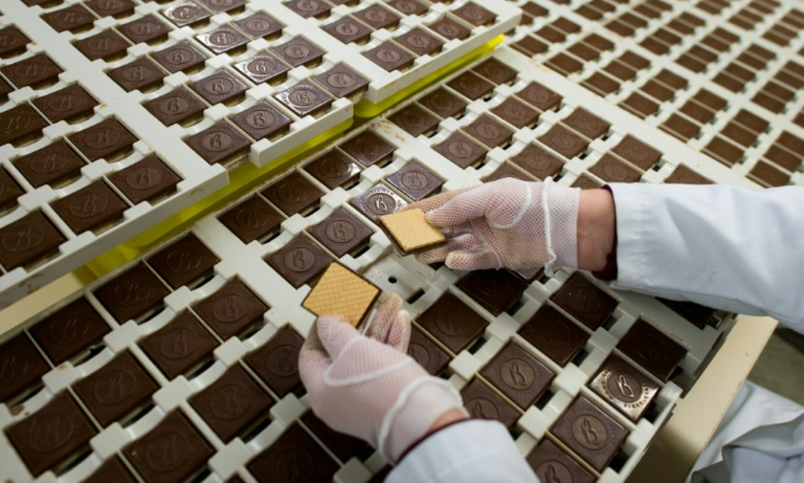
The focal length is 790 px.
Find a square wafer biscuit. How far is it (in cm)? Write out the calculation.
Position in the image: (342, 295)
Opposite edges: (308, 294), (379, 295)
Apparent size = sqrt((379 - 308)^2 + (295 - 294)^2) = 71 px
True size ≈ 5.2 cm
Distance = focal length * true size / apparent size = 790 * 5.2 / 71 = 57.9 cm
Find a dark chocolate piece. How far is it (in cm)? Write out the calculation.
Position in the image: (50, 434)
Opposite edges: (19, 455), (83, 413)
Apparent size = sqrt((83 - 19)^2 + (455 - 413)^2) = 77 px
True size ≈ 5.2 cm
Distance = focal length * true size / apparent size = 790 * 5.2 / 77 = 53.4 cm
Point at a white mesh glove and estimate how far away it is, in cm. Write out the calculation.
Position in the image: (373, 382)
Opposite edges: (312, 328), (428, 428)
Apparent size = sqrt((428 - 312)^2 + (428 - 328)^2) = 153 px
True size ≈ 10.4 cm
Distance = focal length * true size / apparent size = 790 * 10.4 / 153 = 53.7 cm
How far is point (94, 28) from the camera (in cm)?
78.3
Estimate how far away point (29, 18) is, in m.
0.770
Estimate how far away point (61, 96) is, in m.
0.701
